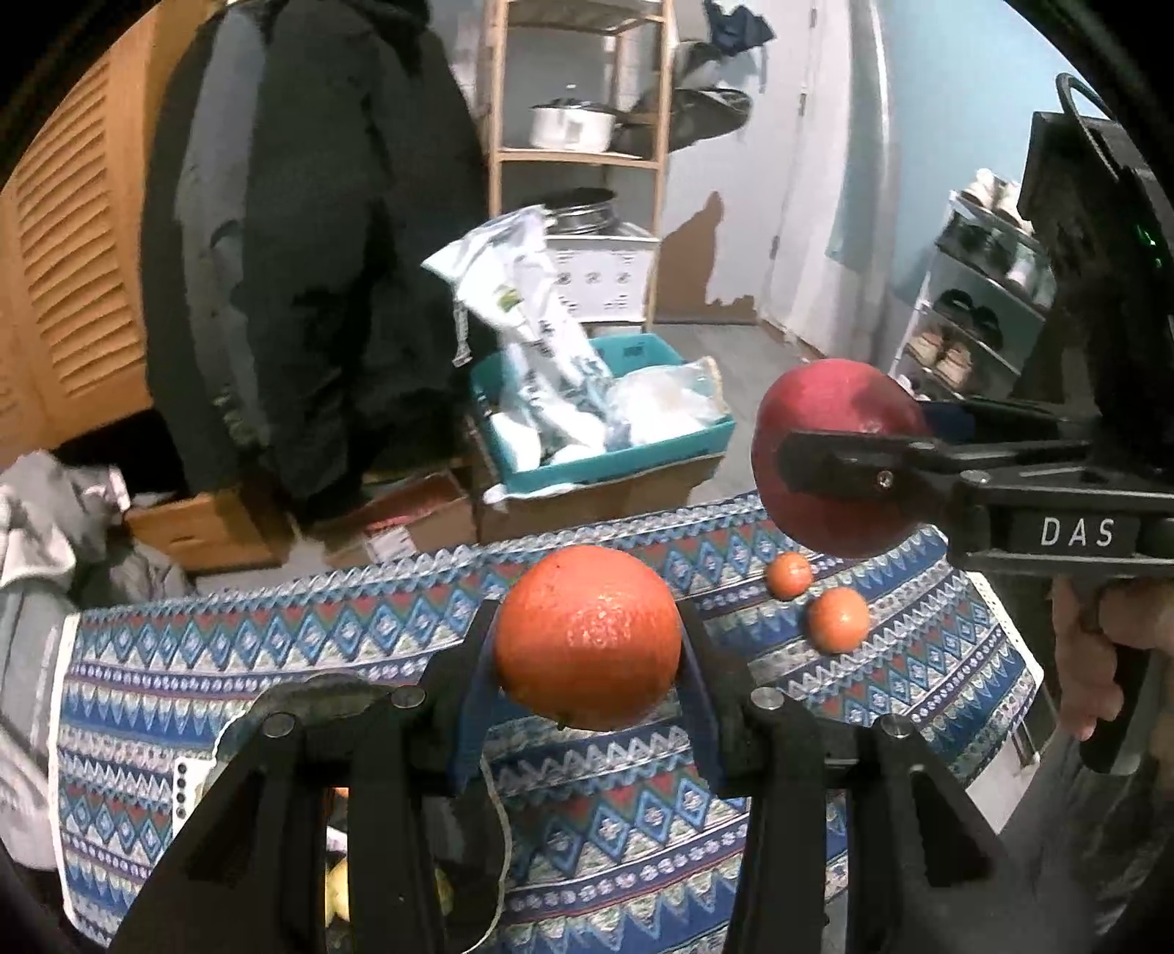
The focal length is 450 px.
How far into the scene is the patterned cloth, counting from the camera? 29.6 cm
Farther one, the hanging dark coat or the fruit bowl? the hanging dark coat
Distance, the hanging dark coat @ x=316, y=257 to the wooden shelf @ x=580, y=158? 46.6 cm
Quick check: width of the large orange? 4.2 cm
